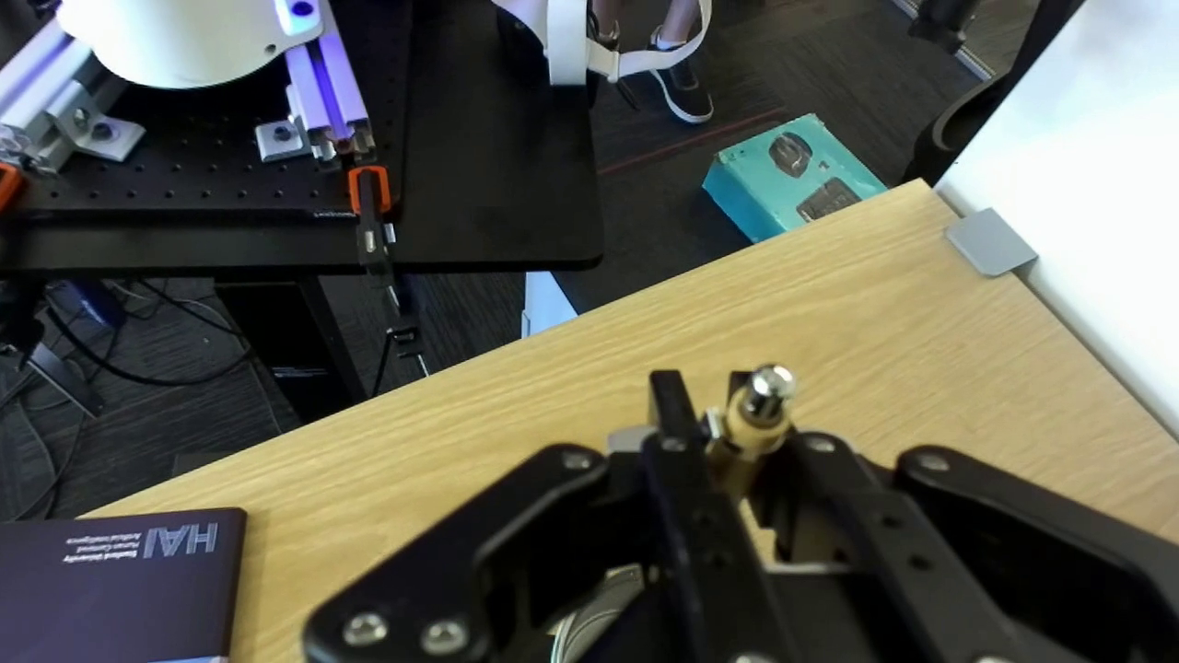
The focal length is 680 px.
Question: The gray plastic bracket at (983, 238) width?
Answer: I'd put it at 5.7 cm.

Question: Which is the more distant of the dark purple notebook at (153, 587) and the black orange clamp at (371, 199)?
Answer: Probably the black orange clamp.

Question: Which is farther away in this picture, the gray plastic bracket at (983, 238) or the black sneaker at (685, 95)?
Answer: That would be the black sneaker.

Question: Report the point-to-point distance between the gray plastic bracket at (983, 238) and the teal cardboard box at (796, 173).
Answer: It's about 28.2 cm.

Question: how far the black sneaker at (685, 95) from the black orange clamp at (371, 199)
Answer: It's about 141.0 cm.

